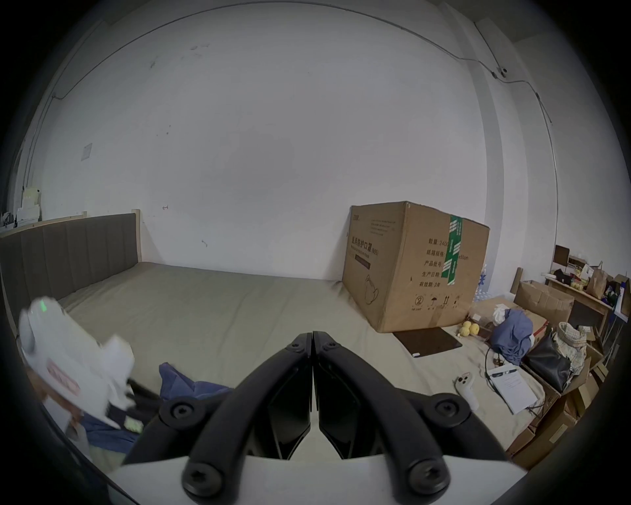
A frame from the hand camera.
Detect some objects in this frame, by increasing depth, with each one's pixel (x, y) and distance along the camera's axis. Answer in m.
dark brown flat board: [426, 342]; 0.584 m
large cardboard box: [408, 266]; 0.607 m

